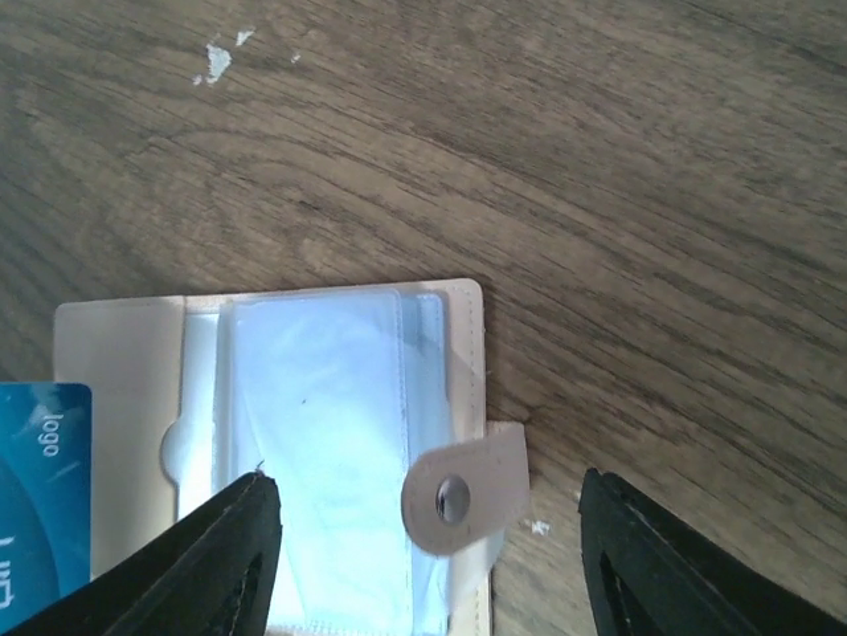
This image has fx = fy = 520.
How far do the arm's fingertips sit from the blue card at <41, 490> (cm)? Digits only.
Answer:
11.3
